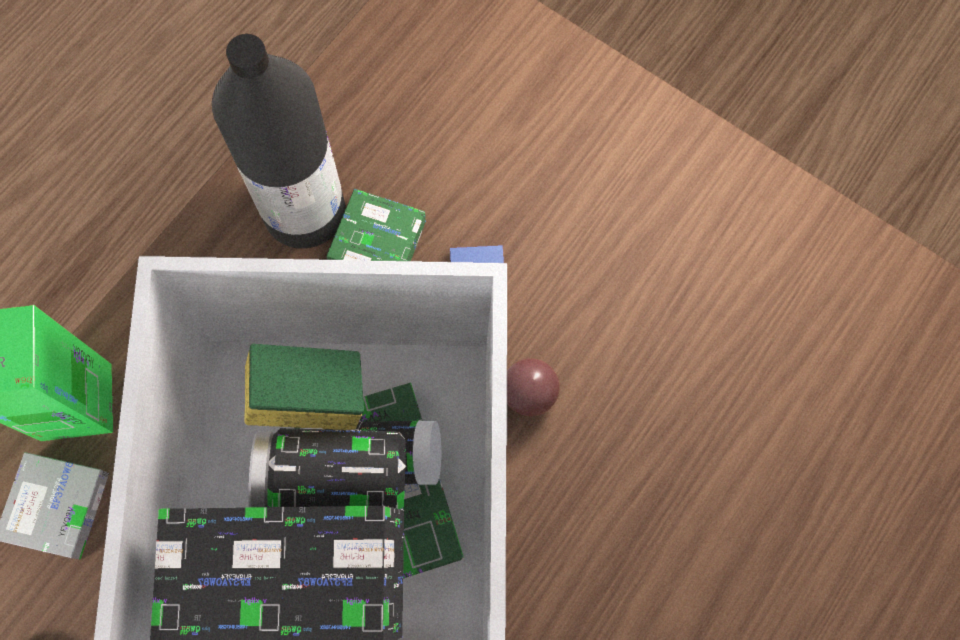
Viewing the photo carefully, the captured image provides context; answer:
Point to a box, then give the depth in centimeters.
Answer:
[52, 505], 95.9 centimeters

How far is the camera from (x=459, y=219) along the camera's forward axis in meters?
1.079

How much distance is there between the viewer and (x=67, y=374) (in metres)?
0.897

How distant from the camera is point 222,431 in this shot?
1005 millimetres

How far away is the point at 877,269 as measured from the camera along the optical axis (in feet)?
3.520

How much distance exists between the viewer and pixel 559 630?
37.81 inches

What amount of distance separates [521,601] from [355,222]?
1.351ft

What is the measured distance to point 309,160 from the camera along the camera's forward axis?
2.945ft

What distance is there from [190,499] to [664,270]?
528 millimetres

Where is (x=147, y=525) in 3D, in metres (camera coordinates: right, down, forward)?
(-0.270, 0.167, 0.826)

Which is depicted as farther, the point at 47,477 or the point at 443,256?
the point at 443,256

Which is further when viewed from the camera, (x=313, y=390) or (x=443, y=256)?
(x=443, y=256)

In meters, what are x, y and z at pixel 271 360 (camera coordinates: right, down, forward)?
(-0.172, 0.033, 0.836)

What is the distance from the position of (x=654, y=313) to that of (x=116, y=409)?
0.553 metres

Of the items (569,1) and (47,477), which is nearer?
(47,477)

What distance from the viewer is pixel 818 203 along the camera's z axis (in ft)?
3.588

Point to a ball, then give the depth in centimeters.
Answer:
(531, 387), 97.0 centimeters

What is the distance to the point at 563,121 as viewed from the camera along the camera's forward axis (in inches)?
43.92

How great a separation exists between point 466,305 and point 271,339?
0.231 metres
